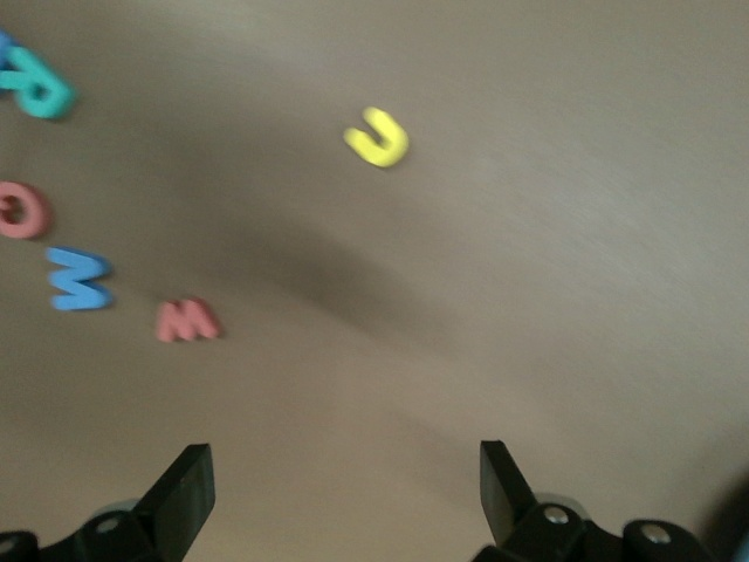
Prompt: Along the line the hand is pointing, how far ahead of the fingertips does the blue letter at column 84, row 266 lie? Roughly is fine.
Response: Something like 11cm.

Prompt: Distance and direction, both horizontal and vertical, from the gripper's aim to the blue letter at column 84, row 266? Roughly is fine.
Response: 16cm left and 6cm up to line up with the blue letter at column 84, row 266.

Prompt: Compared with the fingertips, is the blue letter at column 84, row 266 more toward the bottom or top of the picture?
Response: The blue letter at column 84, row 266 is nearer the top of the picture than the fingertips.

